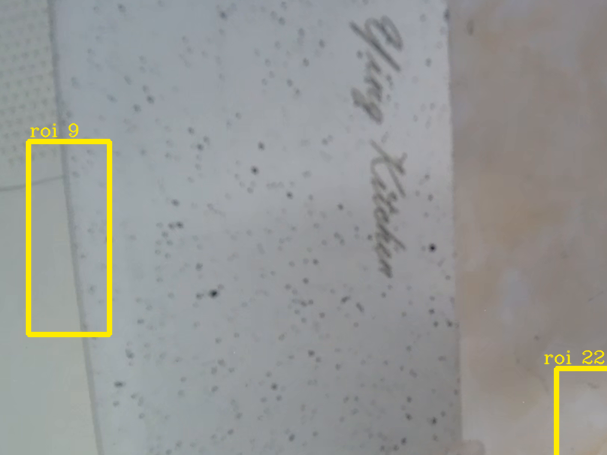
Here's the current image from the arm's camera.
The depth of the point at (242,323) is 9.3 cm.
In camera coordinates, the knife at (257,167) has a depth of 9.3 cm.
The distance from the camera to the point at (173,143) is 9.7 cm.
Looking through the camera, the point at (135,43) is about 9.8 cm away.
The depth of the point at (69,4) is 10.1 cm.
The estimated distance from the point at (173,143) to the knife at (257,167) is 1.5 cm.
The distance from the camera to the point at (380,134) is 8.7 cm.
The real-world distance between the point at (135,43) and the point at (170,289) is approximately 3.9 cm.
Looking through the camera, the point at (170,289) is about 9.6 cm away.
